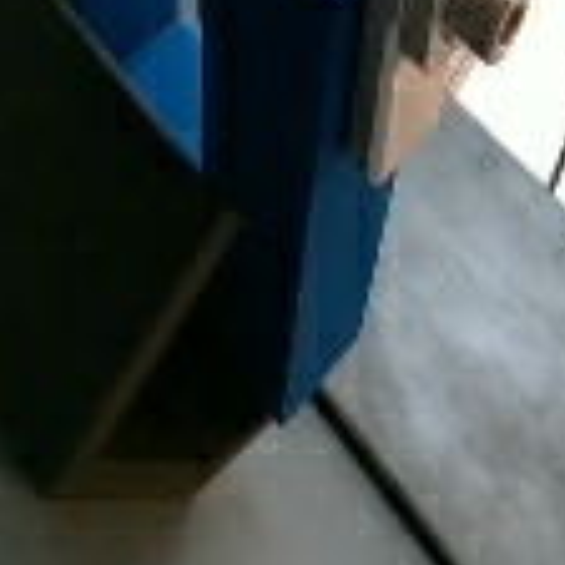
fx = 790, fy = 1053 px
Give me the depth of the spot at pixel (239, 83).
Roughly 135 millimetres from the viewpoint.
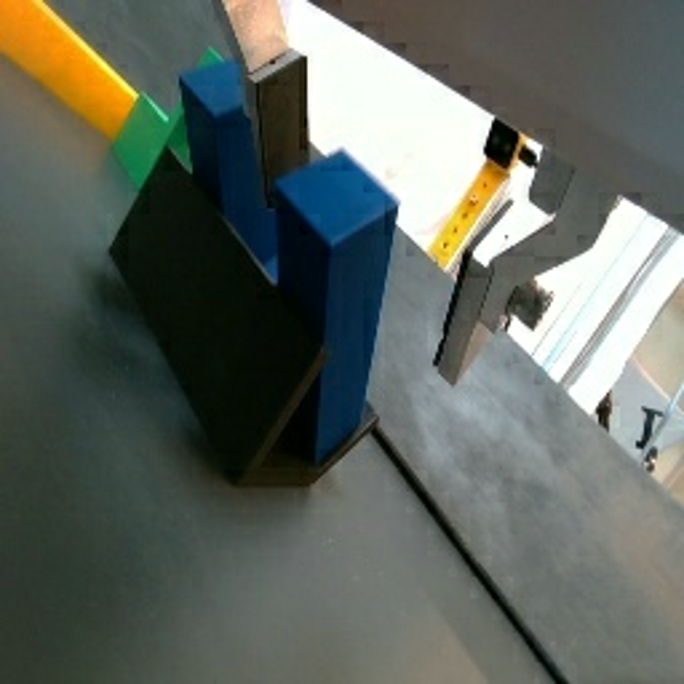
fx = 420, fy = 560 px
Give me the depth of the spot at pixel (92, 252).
Roughly 189 millimetres from the viewpoint.
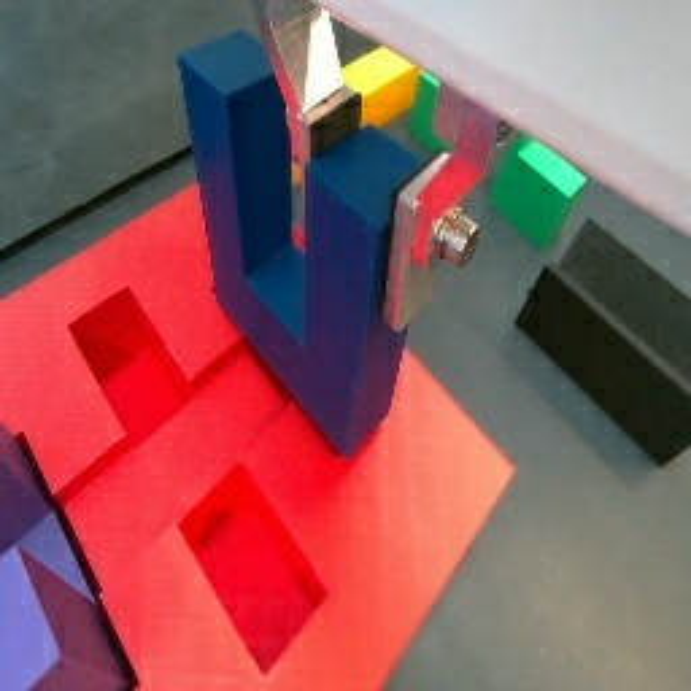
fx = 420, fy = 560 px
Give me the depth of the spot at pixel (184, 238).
Roughly 253 millimetres from the viewpoint.
